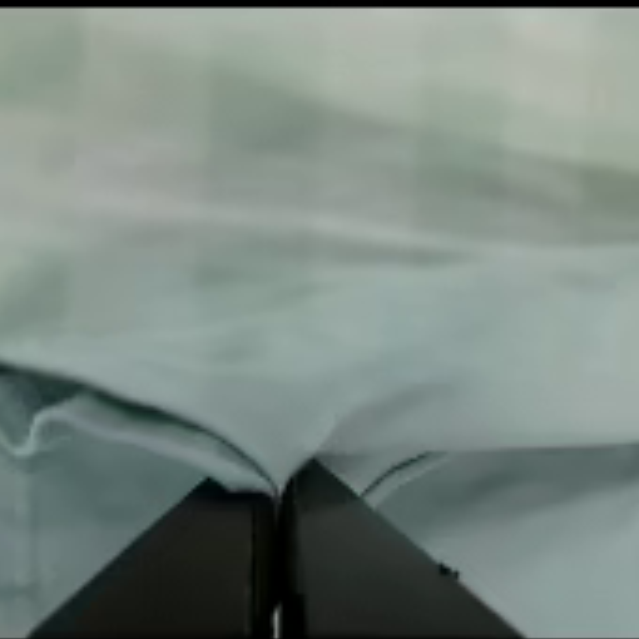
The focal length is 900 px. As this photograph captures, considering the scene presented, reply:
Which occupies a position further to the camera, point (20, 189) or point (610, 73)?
point (610, 73)

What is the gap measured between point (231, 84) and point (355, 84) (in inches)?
1.86

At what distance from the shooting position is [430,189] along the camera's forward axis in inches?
12.57

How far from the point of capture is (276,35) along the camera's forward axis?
0.292 metres

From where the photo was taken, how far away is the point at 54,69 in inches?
9.95

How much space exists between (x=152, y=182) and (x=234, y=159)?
0.029 m

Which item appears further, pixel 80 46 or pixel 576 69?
pixel 576 69

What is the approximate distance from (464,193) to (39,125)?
5.93 inches

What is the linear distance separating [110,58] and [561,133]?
17.8 cm

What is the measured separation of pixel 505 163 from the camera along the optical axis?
33.7 cm

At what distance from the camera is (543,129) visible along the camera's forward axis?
34.7cm

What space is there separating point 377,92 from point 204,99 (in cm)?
6.6

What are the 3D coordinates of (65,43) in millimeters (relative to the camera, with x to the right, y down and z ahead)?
(-72, -79, 256)

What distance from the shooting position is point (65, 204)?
0.253 m

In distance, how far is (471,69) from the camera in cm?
33.3

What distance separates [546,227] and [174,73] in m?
0.154

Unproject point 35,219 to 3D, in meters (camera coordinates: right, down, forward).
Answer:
(-0.079, -0.028, 0.249)

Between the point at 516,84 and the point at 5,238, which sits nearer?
the point at 5,238

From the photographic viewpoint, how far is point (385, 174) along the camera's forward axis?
1.016 feet

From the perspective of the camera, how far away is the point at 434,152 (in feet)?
1.051

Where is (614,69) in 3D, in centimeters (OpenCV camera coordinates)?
(11.8, -10.0, 36.8)
